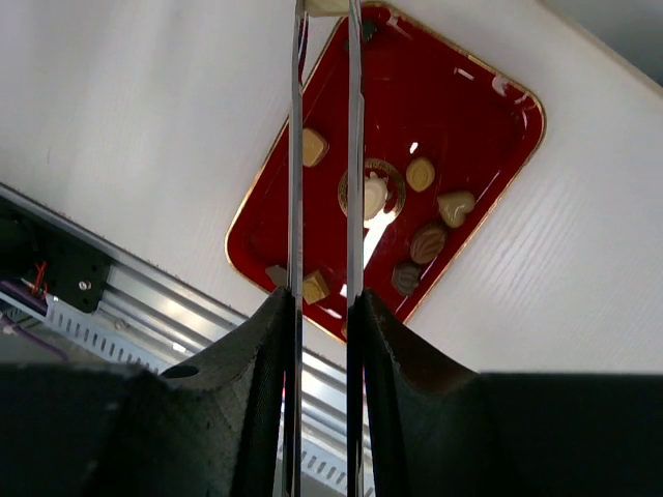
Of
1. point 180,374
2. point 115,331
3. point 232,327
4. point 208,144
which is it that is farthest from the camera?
point 115,331

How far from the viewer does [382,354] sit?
0.292 ft

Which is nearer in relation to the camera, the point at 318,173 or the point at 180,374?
the point at 180,374

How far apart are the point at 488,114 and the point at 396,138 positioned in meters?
0.069

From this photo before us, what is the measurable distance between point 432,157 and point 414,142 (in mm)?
18

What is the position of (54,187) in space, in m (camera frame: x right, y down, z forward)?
(-0.274, -0.059, 0.395)

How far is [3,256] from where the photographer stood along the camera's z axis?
371 mm

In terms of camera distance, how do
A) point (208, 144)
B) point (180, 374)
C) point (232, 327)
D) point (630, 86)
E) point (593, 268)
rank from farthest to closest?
point (232, 327)
point (208, 144)
point (593, 268)
point (630, 86)
point (180, 374)

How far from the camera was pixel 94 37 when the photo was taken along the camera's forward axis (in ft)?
1.138

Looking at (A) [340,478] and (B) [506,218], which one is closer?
(B) [506,218]

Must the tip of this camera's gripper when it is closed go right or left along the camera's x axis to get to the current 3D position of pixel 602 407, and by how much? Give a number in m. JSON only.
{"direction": "right", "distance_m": 0.025}

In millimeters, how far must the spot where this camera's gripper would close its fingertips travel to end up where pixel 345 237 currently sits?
197

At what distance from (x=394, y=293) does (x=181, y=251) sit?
0.202 metres

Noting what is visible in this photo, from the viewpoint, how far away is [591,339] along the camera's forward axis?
1.065ft

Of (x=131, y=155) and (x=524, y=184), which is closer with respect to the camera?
(x=524, y=184)

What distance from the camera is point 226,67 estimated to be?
33.0cm

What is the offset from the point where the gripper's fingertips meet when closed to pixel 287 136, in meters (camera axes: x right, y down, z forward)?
(-0.033, -0.107, 0.172)

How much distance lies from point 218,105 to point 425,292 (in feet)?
0.757

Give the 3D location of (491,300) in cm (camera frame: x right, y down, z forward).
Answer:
(13.1, 4.4, 33.4)

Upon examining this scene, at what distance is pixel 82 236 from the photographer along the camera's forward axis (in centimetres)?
40.2

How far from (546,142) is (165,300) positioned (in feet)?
1.195

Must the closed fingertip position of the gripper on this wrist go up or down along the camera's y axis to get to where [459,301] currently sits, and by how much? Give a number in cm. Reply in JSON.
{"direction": "down", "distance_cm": 2.7}

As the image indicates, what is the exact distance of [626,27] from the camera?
0.266 meters

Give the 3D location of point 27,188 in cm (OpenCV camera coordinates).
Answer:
(-30.6, -5.9, 40.2)

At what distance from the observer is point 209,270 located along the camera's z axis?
0.382m

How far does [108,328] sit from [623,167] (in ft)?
1.599

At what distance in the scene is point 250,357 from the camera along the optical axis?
0.085 metres
